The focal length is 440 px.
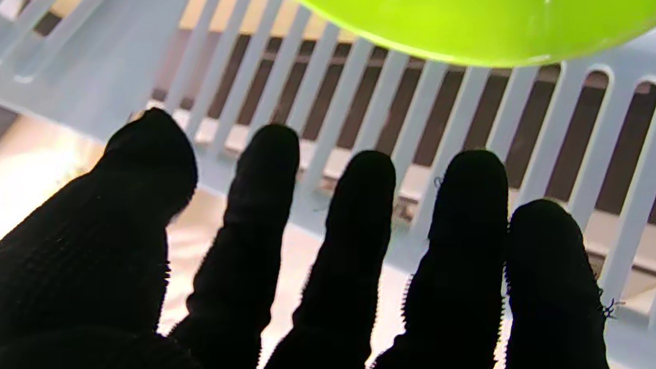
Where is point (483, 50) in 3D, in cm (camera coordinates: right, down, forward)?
(5.7, -5.0, 16.5)

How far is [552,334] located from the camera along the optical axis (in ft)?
0.34

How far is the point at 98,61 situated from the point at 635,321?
301 mm

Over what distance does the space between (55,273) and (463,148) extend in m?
0.21

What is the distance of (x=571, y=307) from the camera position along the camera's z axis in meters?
0.10

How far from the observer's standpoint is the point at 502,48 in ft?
0.53

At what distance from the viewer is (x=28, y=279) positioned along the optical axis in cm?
5.7

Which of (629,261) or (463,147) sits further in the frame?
(463,147)

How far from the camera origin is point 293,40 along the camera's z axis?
0.24 metres

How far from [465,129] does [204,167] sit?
5.56 inches

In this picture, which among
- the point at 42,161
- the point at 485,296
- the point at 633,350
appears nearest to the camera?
the point at 485,296

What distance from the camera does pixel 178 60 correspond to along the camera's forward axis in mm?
261

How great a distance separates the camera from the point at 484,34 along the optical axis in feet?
0.54

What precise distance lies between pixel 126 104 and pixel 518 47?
0.22 m

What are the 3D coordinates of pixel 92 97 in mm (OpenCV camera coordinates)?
(-146, -54, 259)

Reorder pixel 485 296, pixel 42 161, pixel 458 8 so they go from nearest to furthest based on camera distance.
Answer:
pixel 485 296 → pixel 458 8 → pixel 42 161

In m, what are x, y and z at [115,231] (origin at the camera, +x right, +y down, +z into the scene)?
(-0.033, 0.007, 0.067)

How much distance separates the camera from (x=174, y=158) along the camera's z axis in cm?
8.4

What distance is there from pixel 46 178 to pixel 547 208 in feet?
2.43

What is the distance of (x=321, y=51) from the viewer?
0.24 metres

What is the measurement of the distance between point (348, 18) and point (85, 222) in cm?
13.5

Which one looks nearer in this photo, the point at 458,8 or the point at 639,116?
the point at 458,8

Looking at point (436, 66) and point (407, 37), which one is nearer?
point (407, 37)
